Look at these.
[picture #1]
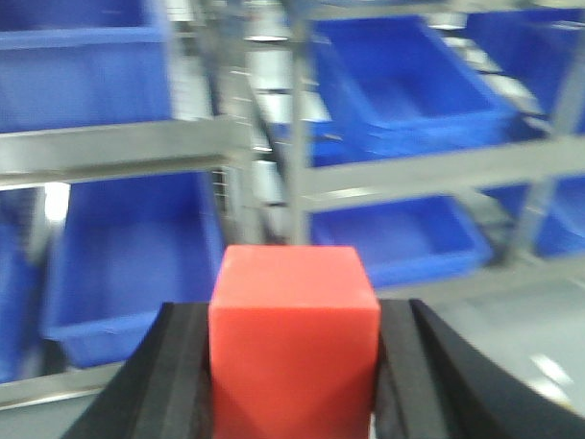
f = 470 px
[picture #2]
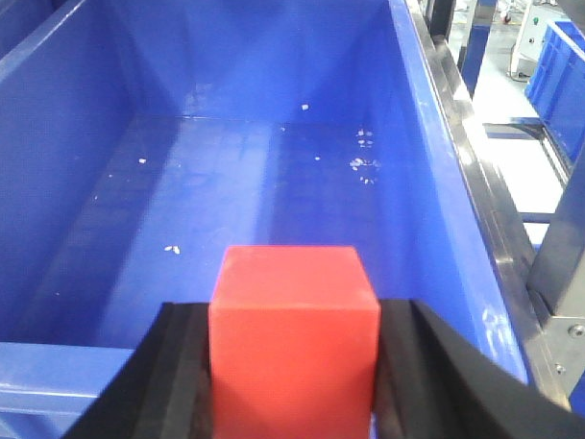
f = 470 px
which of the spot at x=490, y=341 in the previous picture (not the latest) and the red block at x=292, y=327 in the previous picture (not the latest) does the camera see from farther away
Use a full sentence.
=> For the spot at x=490, y=341 in the previous picture (not the latest) versus the red block at x=292, y=327 in the previous picture (not the latest), the deeper object is the spot at x=490, y=341 in the previous picture (not the latest).
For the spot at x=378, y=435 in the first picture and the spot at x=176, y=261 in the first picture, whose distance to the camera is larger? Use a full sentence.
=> Ranking the spot at x=378, y=435 in the first picture and the spot at x=176, y=261 in the first picture by depth, the farther comes out as the spot at x=176, y=261 in the first picture.
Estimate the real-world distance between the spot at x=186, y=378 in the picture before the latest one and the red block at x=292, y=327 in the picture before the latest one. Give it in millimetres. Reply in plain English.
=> Straight-line distance, the spot at x=186, y=378 in the picture before the latest one to the red block at x=292, y=327 in the picture before the latest one: 21 millimetres.
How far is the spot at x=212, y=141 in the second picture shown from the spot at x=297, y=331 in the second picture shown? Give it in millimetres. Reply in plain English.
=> Straight-line distance, the spot at x=212, y=141 in the second picture shown to the spot at x=297, y=331 in the second picture shown: 514 millimetres.
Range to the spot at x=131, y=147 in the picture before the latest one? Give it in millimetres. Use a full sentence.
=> By my estimate, the spot at x=131, y=147 in the picture before the latest one is 808 millimetres from the camera.
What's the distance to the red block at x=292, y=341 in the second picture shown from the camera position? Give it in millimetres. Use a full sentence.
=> The camera is separated from the red block at x=292, y=341 in the second picture shown by 95 millimetres.
